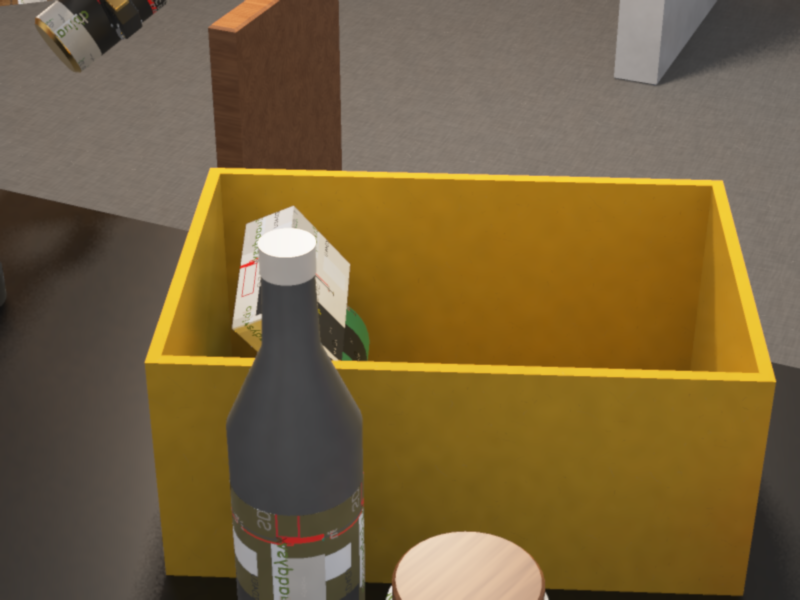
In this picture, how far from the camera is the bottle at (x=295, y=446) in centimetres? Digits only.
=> 84.5
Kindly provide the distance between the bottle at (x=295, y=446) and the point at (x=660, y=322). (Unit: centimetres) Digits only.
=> 45.8
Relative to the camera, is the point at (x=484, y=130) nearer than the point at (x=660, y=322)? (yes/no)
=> No
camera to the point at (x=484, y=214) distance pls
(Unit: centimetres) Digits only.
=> 117.7
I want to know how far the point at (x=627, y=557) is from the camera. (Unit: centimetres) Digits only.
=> 101.8
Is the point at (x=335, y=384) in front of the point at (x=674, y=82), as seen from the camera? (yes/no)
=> Yes
